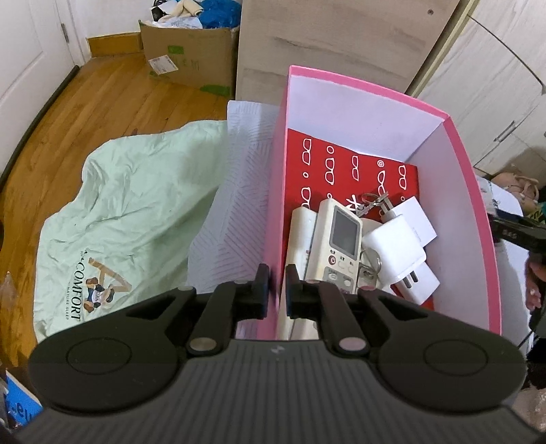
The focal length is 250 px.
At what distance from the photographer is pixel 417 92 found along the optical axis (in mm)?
533

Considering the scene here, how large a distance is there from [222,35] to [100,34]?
785 mm

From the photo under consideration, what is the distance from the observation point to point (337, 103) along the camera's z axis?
256 mm

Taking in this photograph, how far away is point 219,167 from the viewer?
661 millimetres

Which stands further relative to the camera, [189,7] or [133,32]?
[133,32]

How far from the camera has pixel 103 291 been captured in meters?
0.483

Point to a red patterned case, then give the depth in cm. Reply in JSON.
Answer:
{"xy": [345, 171], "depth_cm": 28.8}

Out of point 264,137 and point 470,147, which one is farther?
point 470,147

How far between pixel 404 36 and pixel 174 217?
0.695m

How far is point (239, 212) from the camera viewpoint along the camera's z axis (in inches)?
10.29

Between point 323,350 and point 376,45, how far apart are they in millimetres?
631

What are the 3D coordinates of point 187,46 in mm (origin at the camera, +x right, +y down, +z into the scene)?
(-267, -500, 614)

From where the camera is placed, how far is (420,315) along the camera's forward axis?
6.8cm

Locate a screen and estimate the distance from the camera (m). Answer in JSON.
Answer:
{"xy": [341, 239], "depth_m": 0.216}

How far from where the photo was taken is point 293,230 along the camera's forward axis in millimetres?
216

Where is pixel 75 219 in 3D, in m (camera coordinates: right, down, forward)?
(-0.503, 0.018, 0.494)

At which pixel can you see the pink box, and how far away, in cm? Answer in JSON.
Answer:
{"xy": [476, 219], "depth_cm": 19.9}

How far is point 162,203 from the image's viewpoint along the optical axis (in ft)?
1.938

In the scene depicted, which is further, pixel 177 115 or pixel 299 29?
pixel 177 115

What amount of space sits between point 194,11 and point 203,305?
0.905 meters
